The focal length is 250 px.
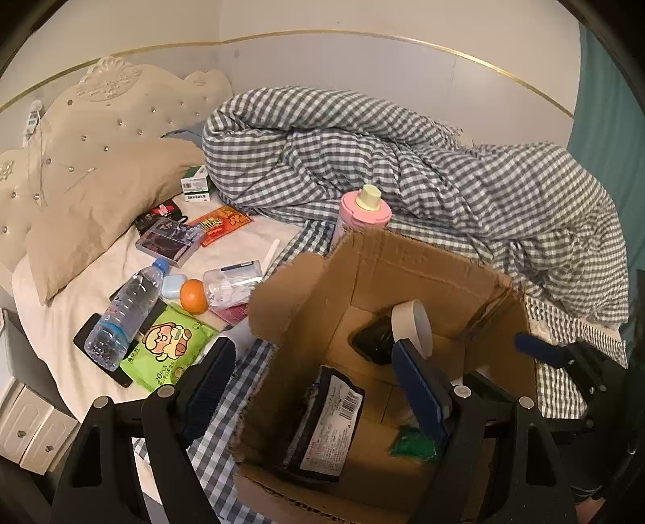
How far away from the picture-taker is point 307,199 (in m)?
0.493

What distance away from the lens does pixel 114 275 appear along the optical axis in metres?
0.396

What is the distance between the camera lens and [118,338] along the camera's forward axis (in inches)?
10.40

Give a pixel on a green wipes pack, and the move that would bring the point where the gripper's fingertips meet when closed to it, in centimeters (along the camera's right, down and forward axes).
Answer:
(169, 347), offset (-19.0, 6.0, 15.1)

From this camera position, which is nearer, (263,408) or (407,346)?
(407,346)

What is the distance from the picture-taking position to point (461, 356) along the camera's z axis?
0.318m

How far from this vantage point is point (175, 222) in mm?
491

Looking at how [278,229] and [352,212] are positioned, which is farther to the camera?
[278,229]

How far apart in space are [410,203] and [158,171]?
64.0cm

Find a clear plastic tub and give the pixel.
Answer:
[234,287]

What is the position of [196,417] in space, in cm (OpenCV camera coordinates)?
(-4.1, 4.9, 6.9)

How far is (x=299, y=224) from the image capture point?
0.536m

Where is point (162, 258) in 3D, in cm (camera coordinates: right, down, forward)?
(-28.1, -3.2, 40.3)

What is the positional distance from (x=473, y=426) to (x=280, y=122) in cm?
51.7

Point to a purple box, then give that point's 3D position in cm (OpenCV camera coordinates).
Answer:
[169,246], at (-29.1, -6.1, 44.3)

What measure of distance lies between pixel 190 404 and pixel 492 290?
1.066 feet

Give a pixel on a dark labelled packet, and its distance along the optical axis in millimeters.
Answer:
[326, 428], 215 millimeters

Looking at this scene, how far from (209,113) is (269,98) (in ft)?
3.401

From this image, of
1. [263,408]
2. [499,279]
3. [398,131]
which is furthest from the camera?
[398,131]

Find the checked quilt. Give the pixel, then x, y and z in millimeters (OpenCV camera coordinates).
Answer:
(444, 181), at (249, -180, 402)

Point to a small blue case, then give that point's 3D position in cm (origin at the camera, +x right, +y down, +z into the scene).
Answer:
(175,285), at (-23.2, 1.6, 37.3)

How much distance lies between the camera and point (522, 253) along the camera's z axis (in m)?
0.410

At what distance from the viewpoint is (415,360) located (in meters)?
0.093
